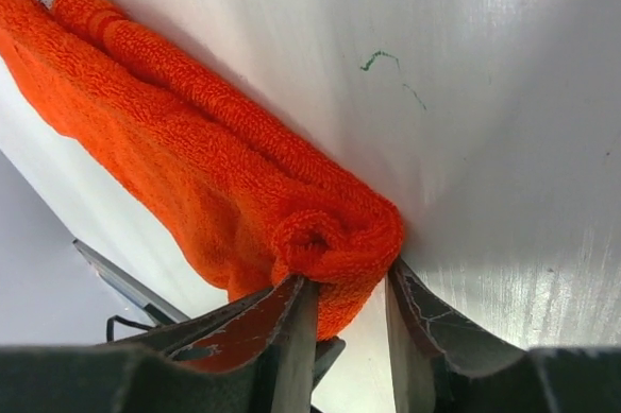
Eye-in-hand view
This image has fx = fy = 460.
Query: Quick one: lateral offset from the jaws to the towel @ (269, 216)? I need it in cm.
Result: left 2.5
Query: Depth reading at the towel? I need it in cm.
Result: 14.1
